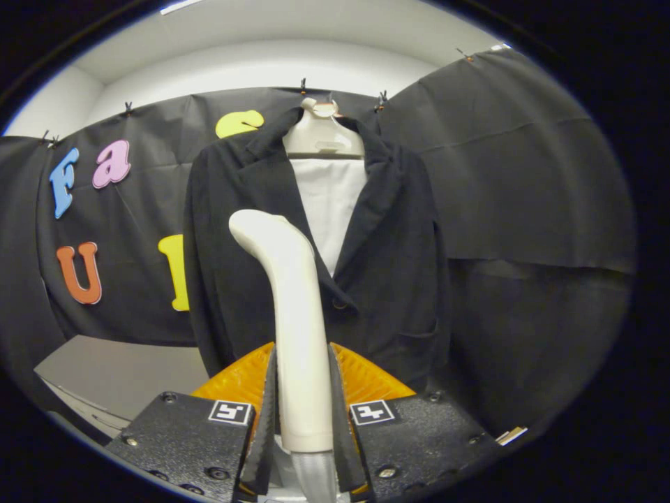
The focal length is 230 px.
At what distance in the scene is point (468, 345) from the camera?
56.7 cm

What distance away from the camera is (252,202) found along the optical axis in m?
0.260

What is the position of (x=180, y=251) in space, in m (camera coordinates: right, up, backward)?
(-0.488, 0.003, -0.594)

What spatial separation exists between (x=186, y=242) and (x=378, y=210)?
279 millimetres

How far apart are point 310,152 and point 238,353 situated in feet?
1.171

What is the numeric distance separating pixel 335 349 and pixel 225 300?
7.52 inches

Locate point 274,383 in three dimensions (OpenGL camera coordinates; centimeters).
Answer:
(-2.7, -7.4, -8.8)

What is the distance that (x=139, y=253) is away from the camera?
1.781ft

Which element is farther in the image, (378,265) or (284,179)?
(378,265)

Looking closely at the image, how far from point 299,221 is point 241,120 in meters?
0.705

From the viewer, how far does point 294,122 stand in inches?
12.61

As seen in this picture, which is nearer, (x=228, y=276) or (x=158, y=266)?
(x=228, y=276)

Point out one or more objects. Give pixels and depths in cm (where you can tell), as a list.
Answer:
- cream garment steamer [294,307]: 11.9 cm
- white shirt [330,202]: 31.1 cm
- black jacket [398,272]: 33.4 cm
- pale hanger [323,136]

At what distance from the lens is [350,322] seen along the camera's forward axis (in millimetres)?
303

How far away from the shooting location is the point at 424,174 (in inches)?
15.23

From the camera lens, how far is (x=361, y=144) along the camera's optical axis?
1.139 ft

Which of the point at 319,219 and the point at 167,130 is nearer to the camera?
the point at 319,219

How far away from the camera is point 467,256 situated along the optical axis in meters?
0.555
